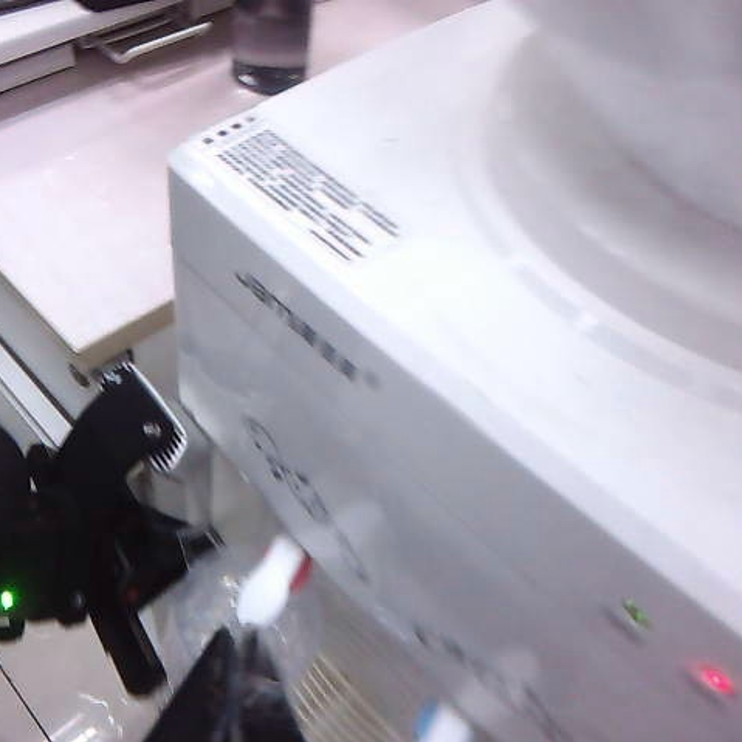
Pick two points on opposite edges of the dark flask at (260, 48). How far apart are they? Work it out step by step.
Actual span: about 6.8 cm
Endpoints: (231, 48), (309, 48)
Span in the image = 309 - 231 = 78 px
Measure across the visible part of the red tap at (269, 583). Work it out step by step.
Actual span: about 2.2 cm
Endpoints: (252, 571), (290, 599)
Span in the image = sqrt((290 - 252)^2 + (599 - 571)^2) = 47 px
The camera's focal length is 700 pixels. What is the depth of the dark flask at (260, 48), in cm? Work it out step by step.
Distance from the camera = focal length * actual span / span in the image = 700 * 6.8 / 78 = 61.0 cm
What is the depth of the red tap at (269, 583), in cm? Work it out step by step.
Distance from the camera = focal length * actual span / span in the image = 700 * 2.2 / 47 = 32.8 cm
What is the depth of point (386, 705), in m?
0.47
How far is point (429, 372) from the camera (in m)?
0.20
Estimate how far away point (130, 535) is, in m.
0.36
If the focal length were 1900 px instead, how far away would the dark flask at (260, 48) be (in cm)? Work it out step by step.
Distance from the camera = focal length * actual span / span in the image = 1900 * 6.8 / 78 = 165.6 cm
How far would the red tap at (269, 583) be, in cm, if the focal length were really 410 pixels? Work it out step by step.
Distance from the camera = focal length * actual span / span in the image = 410 * 2.2 / 47 = 19.2 cm
